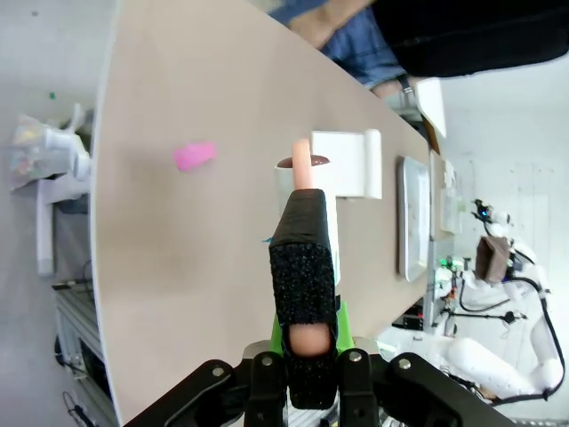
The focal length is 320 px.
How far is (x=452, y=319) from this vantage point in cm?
250.8

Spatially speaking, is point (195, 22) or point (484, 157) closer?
point (195, 22)

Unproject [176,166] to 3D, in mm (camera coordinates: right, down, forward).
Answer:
(-118, -66, 312)

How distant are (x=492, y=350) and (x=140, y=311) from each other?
4141mm

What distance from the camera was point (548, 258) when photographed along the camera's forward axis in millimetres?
2790

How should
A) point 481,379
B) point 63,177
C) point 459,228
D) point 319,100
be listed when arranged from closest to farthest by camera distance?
1. point 319,100
2. point 63,177
3. point 481,379
4. point 459,228

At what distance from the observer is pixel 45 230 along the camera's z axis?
0.81 m

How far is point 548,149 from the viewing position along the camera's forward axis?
2.76m

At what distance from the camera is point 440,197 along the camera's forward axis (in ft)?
6.93

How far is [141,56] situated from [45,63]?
0.92 metres

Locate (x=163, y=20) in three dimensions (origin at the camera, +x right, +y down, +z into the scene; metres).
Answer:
(-0.138, -0.227, 0.275)

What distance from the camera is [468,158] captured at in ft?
10.95

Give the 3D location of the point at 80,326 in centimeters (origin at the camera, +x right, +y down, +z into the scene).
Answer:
(-47.6, 21.6, 59.7)

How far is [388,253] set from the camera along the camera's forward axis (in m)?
0.81

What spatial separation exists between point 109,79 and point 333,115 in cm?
41.1

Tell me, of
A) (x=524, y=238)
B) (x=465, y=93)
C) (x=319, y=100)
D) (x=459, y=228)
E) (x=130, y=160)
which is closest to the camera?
(x=130, y=160)

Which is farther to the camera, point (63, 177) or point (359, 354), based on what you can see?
point (63, 177)

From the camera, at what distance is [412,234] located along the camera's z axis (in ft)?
3.26

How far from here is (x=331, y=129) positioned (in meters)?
0.56

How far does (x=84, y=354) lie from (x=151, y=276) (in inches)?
31.32

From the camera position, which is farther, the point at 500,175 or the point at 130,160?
the point at 500,175

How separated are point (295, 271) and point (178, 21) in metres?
0.34

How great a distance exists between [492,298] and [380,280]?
9.981 ft
